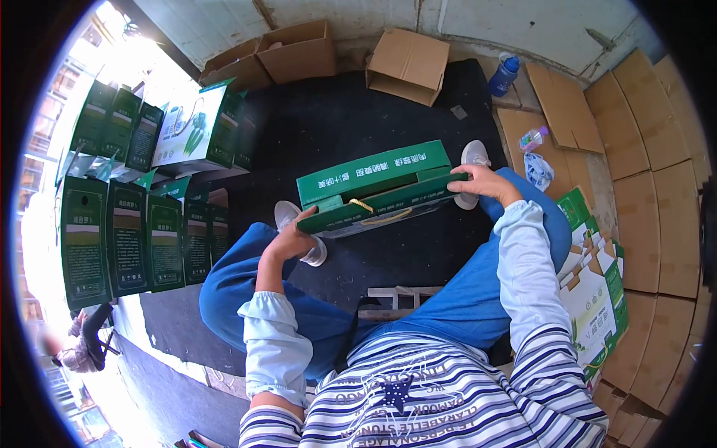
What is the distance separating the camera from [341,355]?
1.281 feet

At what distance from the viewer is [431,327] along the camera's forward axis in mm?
422

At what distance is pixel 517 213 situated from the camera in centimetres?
31.6

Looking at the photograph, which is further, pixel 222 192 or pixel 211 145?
pixel 222 192

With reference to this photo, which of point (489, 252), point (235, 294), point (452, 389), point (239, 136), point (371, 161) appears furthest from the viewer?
point (239, 136)

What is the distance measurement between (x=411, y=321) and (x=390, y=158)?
0.355 m

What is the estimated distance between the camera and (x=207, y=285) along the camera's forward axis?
321 millimetres

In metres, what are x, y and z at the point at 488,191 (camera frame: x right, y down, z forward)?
(0.217, -0.078, 0.369)

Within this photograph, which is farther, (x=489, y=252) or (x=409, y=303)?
(x=409, y=303)

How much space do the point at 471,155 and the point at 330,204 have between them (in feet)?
1.740

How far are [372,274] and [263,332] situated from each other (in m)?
0.483

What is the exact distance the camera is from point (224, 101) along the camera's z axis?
0.521 meters

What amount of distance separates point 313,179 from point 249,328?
339mm

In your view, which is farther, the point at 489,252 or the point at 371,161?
the point at 371,161

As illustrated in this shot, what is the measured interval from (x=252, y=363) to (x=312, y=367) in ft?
0.530

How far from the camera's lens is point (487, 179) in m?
0.375

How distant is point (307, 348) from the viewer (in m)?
0.325

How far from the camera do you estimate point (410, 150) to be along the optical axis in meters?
0.489

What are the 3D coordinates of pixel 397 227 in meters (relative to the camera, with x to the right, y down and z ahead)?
(0.100, -0.022, 0.753)

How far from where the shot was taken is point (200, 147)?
20.38 inches

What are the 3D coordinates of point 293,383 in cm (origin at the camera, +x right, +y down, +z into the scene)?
(-10.5, 21.3, 26.4)

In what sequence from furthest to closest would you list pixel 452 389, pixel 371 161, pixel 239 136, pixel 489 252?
pixel 239 136, pixel 371 161, pixel 489 252, pixel 452 389

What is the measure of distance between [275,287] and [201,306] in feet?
0.480
